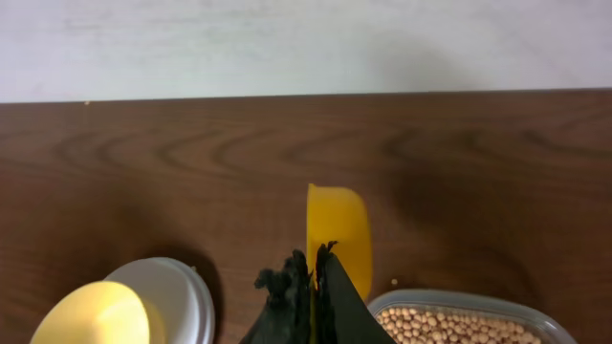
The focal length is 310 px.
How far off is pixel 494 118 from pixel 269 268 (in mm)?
344

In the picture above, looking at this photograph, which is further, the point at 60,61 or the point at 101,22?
the point at 60,61

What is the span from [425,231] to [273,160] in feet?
0.693

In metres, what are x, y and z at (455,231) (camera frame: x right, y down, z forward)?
(0.169, 0.068, 0.341)

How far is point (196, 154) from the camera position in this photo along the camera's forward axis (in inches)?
17.91

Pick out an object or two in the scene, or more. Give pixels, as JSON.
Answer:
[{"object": "yellow scoop", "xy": [339, 234]}]

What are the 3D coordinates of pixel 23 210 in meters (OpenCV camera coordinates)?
(-0.419, 0.061, 0.460)

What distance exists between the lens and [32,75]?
0.508 m

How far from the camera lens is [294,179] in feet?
1.336

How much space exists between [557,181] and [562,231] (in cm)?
6.1

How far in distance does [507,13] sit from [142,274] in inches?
19.24

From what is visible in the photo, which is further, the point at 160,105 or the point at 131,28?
the point at 160,105

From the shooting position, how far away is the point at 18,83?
0.533 meters

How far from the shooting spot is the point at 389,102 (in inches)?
17.39

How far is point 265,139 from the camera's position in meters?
0.447

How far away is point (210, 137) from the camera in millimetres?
465

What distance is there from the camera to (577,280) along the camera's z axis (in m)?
0.300

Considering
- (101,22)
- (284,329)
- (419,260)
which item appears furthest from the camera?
(101,22)
